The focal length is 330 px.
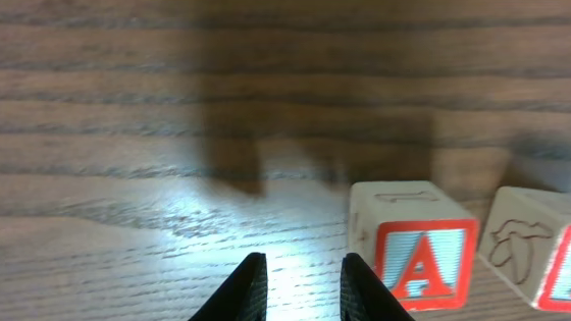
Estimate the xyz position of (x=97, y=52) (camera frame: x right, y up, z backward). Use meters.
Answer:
(-0.056, 0.032, -0.100)

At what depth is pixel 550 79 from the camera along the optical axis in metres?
0.11

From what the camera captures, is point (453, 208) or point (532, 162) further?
point (532, 162)

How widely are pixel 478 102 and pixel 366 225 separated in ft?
0.19

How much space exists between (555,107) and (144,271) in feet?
0.52

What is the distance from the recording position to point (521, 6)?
0.10 m

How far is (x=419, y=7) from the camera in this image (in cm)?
10.0

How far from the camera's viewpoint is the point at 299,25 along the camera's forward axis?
10.0 centimetres

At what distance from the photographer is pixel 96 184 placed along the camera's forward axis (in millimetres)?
112

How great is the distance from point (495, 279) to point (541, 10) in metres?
0.10

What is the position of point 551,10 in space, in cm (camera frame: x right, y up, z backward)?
(8.7, 4.9, -10.2)

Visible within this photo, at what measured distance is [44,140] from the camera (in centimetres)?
10.7

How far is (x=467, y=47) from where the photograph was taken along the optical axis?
104 mm

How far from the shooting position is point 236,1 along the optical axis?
98 millimetres

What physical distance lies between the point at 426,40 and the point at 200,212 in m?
0.10

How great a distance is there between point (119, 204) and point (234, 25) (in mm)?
70

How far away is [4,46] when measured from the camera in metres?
0.10

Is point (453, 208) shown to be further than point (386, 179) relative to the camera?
No

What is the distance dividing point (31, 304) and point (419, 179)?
0.15 meters

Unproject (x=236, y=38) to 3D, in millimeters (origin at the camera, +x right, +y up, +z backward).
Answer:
(-15, 37, -101)
